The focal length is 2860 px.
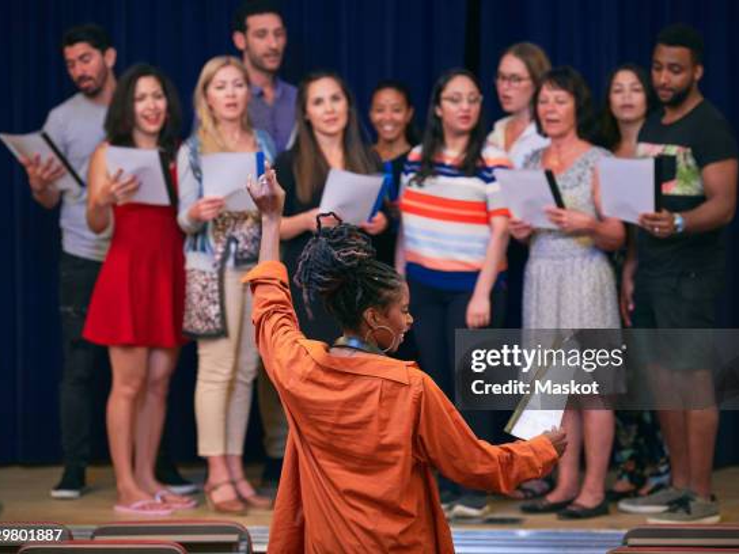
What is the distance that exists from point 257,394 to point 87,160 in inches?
51.7

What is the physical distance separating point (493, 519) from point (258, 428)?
9.37ft

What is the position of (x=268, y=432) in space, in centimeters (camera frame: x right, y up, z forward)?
(-41, -63, 1149)

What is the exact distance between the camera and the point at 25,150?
1125cm

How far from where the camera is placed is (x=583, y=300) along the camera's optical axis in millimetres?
10528

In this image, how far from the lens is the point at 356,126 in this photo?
35.6 feet

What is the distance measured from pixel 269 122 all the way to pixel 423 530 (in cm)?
572

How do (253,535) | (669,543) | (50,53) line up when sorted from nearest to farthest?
(669,543), (253,535), (50,53)

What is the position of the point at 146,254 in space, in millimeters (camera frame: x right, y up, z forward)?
(-858, 86, 10972)

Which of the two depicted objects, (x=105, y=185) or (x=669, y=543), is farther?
(x=105, y=185)

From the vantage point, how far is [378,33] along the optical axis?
12789mm

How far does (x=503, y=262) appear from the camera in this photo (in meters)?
10.7

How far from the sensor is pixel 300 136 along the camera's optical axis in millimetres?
10782

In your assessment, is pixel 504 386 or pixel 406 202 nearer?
pixel 504 386

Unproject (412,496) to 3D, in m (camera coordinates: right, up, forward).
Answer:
(0.09, -0.47, 6.13)

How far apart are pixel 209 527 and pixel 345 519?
130 centimetres

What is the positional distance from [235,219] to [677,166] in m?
1.67

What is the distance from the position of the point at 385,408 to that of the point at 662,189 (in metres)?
4.57

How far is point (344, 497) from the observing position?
6.10 meters

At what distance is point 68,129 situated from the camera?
38.6 ft

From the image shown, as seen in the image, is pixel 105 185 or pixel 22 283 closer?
pixel 105 185

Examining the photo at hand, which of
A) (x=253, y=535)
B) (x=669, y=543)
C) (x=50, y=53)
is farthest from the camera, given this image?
(x=50, y=53)

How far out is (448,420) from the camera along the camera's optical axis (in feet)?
19.7
